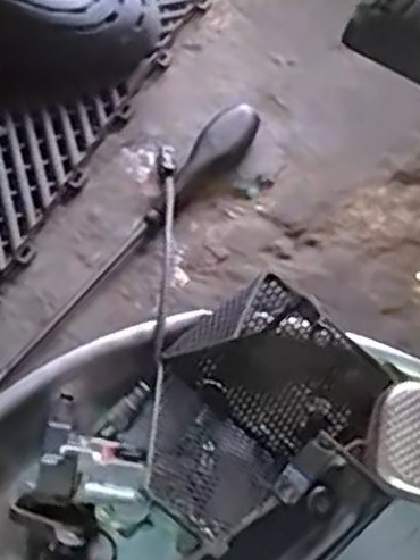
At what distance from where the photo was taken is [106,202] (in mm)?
591

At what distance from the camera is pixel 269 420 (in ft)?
1.71

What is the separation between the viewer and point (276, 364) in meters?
0.52

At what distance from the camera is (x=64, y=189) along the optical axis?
1.932ft

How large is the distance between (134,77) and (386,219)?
0.23 meters

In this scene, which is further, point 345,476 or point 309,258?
point 309,258

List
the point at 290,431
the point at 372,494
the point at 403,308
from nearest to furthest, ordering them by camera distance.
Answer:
1. the point at 372,494
2. the point at 290,431
3. the point at 403,308

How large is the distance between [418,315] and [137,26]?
1.007ft

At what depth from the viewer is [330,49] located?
66.3 cm

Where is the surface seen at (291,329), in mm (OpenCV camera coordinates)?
(53, 32, 508)

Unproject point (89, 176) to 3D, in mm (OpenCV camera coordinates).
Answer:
(-95, -82, 606)

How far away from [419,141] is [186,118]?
0.19 meters

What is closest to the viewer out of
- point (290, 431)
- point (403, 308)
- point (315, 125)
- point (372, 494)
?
point (372, 494)

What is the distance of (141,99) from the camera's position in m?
0.63

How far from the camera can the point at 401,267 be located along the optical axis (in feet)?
1.93

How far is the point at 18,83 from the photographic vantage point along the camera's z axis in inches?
23.69

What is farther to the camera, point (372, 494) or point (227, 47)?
point (227, 47)

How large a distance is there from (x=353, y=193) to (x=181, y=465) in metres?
0.26

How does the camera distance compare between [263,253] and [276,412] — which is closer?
[276,412]

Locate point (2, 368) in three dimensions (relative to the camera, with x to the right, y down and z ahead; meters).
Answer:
(-0.146, 0.062, 0.545)

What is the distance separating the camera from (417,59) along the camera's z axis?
29.8cm

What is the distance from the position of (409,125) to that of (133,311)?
0.902ft

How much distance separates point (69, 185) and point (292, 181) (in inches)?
6.86
